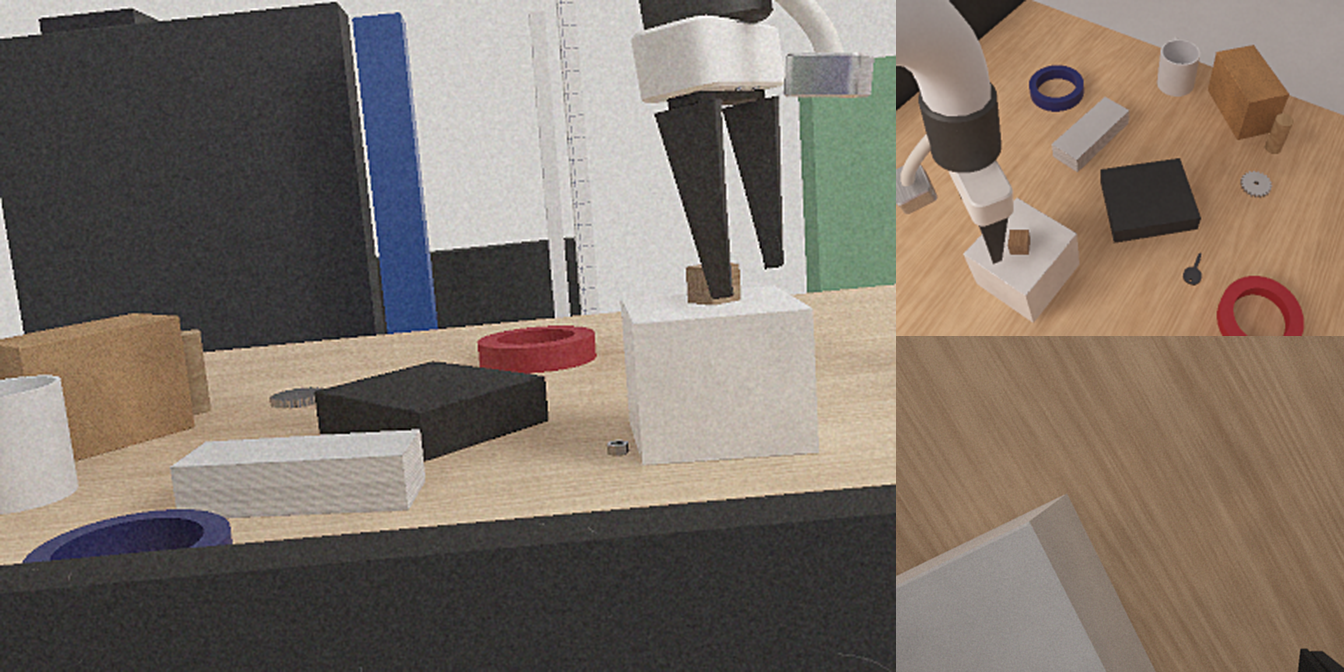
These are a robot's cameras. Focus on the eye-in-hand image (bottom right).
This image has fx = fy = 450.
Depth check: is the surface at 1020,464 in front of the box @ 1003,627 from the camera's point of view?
No
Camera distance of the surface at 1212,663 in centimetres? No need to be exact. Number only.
22
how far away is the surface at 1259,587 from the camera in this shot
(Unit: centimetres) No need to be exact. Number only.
22
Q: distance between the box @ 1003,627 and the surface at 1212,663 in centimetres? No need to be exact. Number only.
13
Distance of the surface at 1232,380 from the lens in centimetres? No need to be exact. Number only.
20
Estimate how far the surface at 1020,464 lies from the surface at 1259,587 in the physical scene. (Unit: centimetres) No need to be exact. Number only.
13
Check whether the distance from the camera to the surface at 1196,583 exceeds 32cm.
No
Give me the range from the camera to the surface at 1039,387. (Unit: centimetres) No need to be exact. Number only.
20
